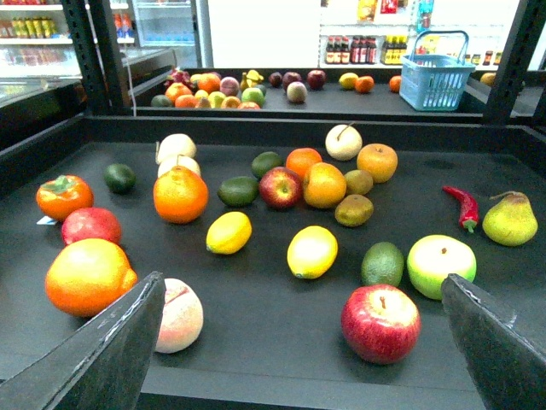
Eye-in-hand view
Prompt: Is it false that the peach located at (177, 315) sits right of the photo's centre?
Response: yes

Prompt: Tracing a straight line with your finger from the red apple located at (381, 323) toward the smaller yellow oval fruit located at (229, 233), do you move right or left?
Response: left

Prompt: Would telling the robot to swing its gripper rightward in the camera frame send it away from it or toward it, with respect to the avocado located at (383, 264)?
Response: toward it

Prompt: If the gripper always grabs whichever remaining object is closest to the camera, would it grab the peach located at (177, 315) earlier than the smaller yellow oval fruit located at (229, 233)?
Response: yes

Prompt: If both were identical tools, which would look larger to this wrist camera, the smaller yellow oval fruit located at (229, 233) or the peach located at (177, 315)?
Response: the peach

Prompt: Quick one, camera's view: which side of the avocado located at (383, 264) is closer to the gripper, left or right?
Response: left

